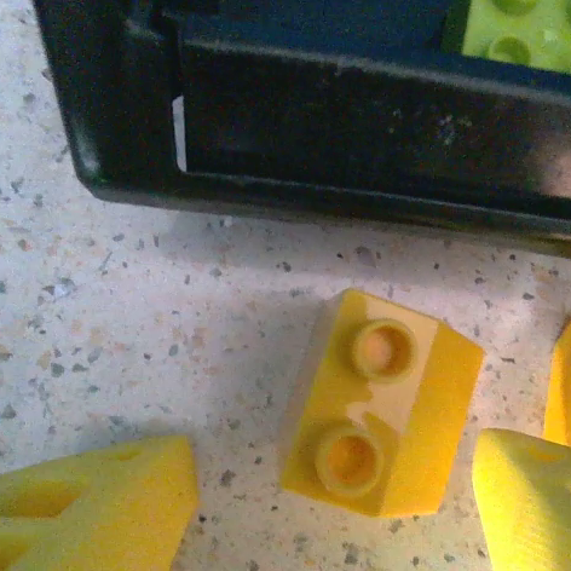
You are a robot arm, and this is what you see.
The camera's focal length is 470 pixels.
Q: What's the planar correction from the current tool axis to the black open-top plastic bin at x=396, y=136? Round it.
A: 1 centimetre right and 6 centimetres up in the gripper frame.
